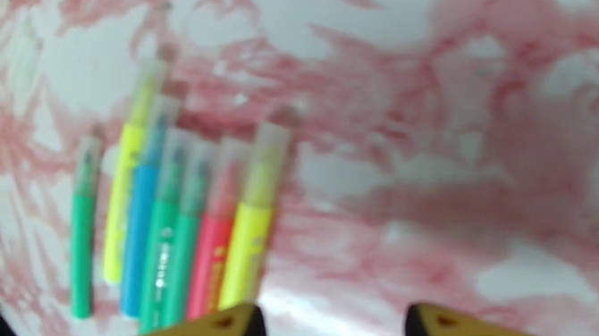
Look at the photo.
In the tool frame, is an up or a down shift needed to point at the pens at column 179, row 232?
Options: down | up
down
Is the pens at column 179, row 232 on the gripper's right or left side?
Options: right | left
left
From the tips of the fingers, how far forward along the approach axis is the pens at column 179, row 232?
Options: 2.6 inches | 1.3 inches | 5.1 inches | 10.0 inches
2.6 inches
